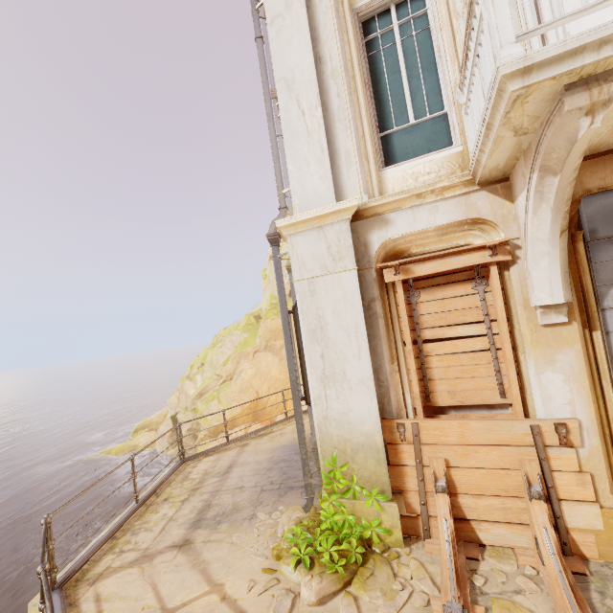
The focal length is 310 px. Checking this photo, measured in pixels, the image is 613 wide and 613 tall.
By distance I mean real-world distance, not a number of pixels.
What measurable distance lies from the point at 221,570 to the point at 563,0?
8.46m

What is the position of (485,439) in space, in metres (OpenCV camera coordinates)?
(2.27, 1.69, 3.90)

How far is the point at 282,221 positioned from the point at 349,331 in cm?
192

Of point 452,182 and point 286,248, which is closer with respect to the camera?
point 452,182

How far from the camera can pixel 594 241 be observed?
3.67m

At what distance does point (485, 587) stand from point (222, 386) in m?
29.5

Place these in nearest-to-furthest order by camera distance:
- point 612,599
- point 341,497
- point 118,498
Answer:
point 612,599 → point 341,497 → point 118,498

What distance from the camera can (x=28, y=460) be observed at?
39.2 metres

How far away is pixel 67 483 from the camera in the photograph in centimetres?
3016

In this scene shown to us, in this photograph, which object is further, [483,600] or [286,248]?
[286,248]

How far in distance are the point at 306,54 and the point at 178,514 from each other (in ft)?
26.8

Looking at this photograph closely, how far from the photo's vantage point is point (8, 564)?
1898 centimetres

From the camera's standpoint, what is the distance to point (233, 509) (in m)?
5.59

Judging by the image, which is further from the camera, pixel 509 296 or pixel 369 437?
pixel 369 437

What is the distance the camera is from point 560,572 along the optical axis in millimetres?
3135

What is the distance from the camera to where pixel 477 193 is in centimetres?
397

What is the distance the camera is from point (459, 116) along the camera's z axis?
4.27 m

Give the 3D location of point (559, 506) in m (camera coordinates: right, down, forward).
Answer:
(2.97, 2.34, 3.59)

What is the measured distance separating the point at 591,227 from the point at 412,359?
2605mm

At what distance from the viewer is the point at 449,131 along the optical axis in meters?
4.50

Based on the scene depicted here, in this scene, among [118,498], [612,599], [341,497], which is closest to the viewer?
[612,599]

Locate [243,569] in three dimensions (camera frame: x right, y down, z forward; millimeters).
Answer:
(-844, 3535, 4121)

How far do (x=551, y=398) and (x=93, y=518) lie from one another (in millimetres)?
30687
